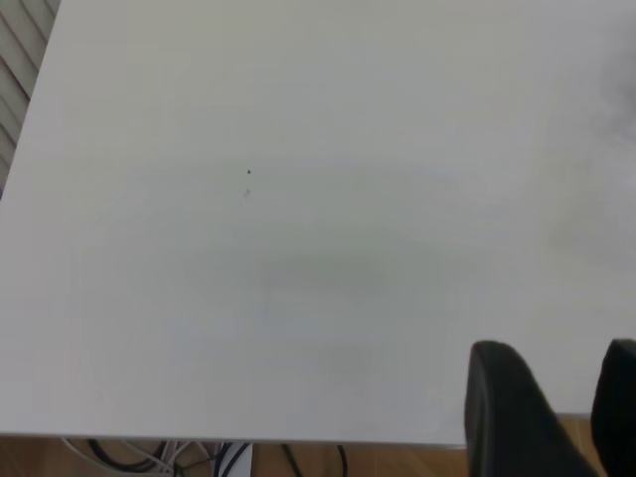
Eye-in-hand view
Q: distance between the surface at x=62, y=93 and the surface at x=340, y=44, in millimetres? 277
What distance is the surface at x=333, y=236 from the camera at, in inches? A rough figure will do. 21
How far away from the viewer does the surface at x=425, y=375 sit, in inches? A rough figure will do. 19
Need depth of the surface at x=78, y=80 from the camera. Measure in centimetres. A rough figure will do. 60
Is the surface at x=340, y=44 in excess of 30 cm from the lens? yes
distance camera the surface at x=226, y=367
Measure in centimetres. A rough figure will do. 48
